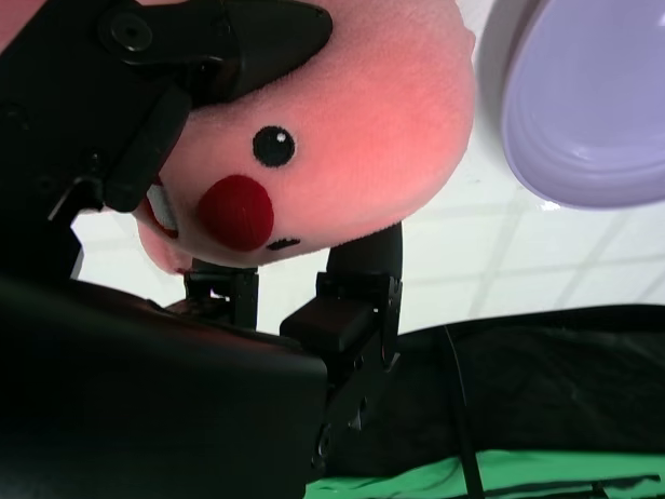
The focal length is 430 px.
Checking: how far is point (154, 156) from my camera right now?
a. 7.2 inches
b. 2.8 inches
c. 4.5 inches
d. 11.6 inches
b.
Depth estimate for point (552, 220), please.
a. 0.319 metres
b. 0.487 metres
a.
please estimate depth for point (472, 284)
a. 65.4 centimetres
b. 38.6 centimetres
b.
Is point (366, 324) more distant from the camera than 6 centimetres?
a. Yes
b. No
a.
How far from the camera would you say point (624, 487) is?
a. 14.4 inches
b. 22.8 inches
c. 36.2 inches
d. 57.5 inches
c.
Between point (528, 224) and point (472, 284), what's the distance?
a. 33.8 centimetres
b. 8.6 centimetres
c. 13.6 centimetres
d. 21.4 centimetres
b.
